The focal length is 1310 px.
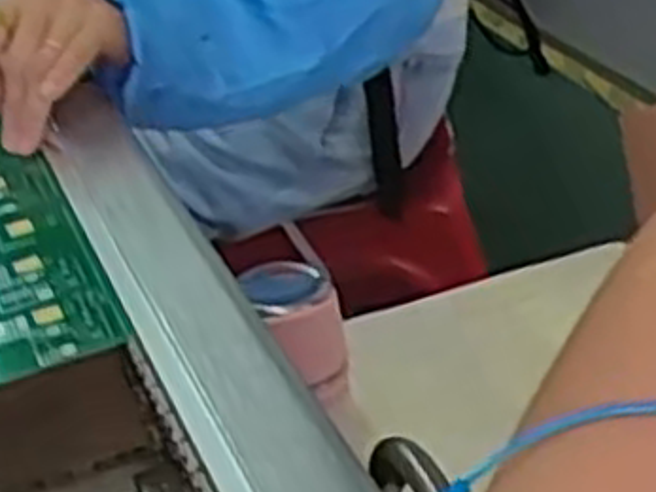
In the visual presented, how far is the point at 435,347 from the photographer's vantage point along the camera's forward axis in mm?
859

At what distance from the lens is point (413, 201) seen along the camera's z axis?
1269 millimetres

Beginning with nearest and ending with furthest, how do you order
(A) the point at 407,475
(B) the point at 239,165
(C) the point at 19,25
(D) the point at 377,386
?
(A) the point at 407,475 → (C) the point at 19,25 → (D) the point at 377,386 → (B) the point at 239,165

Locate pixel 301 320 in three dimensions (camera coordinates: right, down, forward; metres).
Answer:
(-0.014, 0.038, 0.676)

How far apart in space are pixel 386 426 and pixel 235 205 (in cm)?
38.6

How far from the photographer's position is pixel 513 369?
0.828 m

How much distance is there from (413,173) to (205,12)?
517mm

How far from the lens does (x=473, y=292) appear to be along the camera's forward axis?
0.907 m

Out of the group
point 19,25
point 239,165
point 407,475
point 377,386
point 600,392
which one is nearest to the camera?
point 600,392

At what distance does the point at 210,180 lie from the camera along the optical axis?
1.122 m

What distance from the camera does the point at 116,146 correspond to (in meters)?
0.691

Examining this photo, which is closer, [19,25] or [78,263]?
[78,263]

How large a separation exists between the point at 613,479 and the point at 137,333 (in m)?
0.268

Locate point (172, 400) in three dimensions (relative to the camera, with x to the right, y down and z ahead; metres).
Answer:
(-0.059, 0.059, 0.499)

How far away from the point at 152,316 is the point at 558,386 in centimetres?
22.6

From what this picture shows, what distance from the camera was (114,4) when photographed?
0.729 meters

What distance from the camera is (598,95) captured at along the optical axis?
223.5cm

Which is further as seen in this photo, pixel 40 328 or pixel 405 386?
pixel 405 386

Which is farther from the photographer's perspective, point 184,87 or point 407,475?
point 184,87

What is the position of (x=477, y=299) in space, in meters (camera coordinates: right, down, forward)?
(0.102, 0.037, 0.902)

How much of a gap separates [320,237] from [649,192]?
30.3cm

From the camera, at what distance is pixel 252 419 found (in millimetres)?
475

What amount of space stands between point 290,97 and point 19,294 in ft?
0.911
